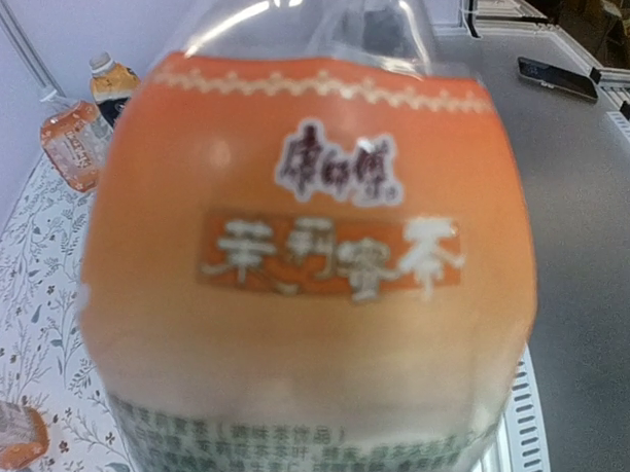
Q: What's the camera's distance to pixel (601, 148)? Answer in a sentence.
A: Pixel (601, 148) sits about 408 millimetres away.
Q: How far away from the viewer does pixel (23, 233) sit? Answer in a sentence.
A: Pixel (23, 233) sits about 499 millimetres away.
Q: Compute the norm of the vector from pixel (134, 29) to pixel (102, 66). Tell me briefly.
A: Approximately 399 millimetres.
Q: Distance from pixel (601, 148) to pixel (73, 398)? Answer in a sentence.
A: My estimate is 814 millimetres.
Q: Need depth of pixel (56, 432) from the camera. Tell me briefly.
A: Estimated at 302 millimetres.
